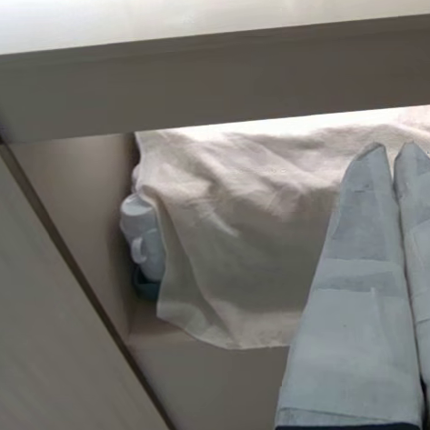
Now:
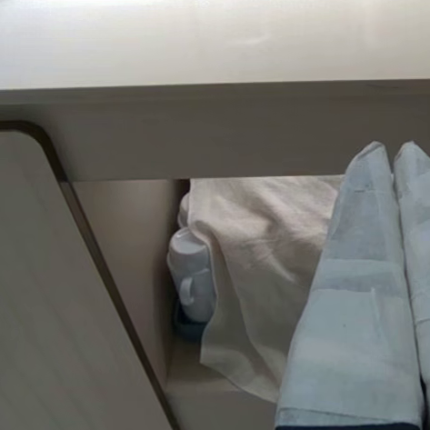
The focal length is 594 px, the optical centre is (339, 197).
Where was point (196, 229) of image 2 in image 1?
[143, 193]
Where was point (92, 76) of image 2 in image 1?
[10, 46]
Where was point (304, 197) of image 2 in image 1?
[241, 159]
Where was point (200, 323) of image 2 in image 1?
[156, 281]
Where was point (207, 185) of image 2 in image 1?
[155, 155]
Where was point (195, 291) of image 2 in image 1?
[146, 250]
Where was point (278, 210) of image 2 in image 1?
[217, 171]
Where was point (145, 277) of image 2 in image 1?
[96, 236]
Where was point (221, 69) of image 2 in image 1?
[119, 32]
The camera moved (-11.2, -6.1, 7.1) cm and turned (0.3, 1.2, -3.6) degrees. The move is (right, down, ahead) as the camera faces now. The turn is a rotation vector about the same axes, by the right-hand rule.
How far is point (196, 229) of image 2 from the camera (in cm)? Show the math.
In image 1: (143, 193)
Lens distortion: small
With the camera's turn undone = (143, 193) rotated by (-0.3, -1.2, 3.6) degrees = (130, 183)
Shift in x = 130 − 196 = -66 px
Pixels from centre = 130 − 339 = -209 px
Depth = (focal length × move right − pixels from centre × move ahead) / shift = (594 × (-11.2) − (-209) × 7.1) / (-66) = (-6652.8 − (-1483.9)) / (-66) = -5168.9 / (-66) = 78.3 cm
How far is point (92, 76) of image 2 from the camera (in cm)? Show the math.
In image 1: (10, 46)
Lens distortion: small
With the camera's turn undone = (10, 46) rotated by (-0.3, -1.2, 3.6) degrees = (4, 27)
Shift in x = 4 − 92 = -88 px
Pixels from centre = 4 − 339 = -335 px
Depth = (focal length × move right − pixels from centre × move ahead) / shift = (594 × (-11.2) − (-335) × 7.1) / (-88) = (-6652.8 − (-2378.5)) / (-88) = -4274.3 / (-88) = 48.6 cm
